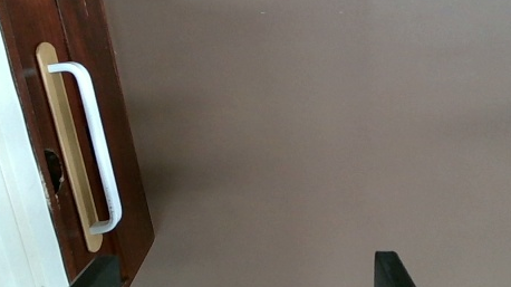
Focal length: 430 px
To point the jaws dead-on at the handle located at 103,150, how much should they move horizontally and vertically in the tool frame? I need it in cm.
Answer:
Left 15.2cm and down 3.5cm
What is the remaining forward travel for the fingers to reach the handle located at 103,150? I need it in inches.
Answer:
9.7in
